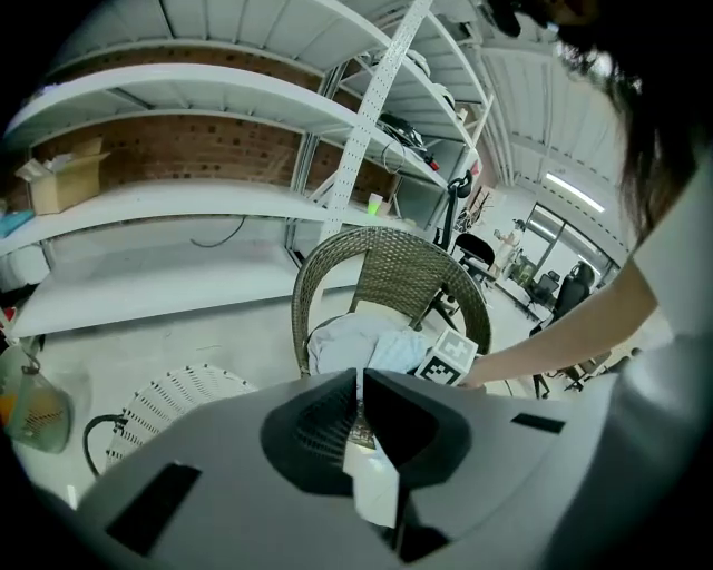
Tell me the distance from the viewpoint to the spot at pixel x=484, y=223. I need it in mm. Return JSON.
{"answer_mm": 3035}

Tell me the distance from the viewpoint to the spot at pixel x=432, y=330. I need it in mm. Return JSON.
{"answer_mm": 1329}

Tell me the distance from the viewpoint to the spot at pixel x=387, y=304. I need it in mm. Return JSON.
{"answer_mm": 594}

Tell me the distance from the viewpoint to the spot at pixel x=457, y=278. I need it in mm. Return JSON.
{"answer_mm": 512}

Tell me the distance from the viewpoint to the spot at pixel x=408, y=216. I need it in mm. Return JSON.
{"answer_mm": 1594}

Tell me the distance from the viewpoint to the spot at pixel x=301, y=184. I need it in mm. Return JSON.
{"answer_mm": 1046}

what is distance of the spot at pixel x=201, y=267 to the camera
I need it in mm. Return JSON.
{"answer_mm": 723}

need distance the spot at pixel x=201, y=267 to the spot at pixel x=408, y=216
I need it in mm. Return JSON.
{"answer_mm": 1739}

